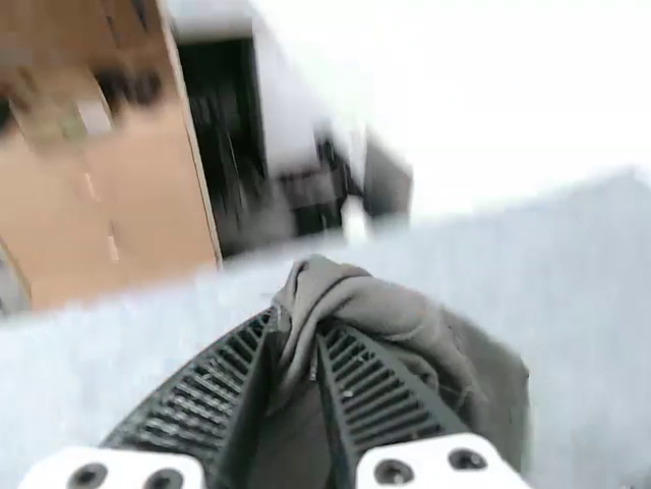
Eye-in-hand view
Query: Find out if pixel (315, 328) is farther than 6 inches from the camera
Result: no
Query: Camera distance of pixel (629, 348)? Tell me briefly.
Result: Around 20 inches.
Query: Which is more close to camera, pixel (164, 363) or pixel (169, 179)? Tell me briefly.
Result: Pixel (164, 363) is the nearer one.
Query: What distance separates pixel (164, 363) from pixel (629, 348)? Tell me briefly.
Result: About 21 inches.
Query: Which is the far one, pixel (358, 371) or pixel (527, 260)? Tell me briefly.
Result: Pixel (527, 260) is the farther one.
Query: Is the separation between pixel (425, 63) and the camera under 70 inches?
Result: yes
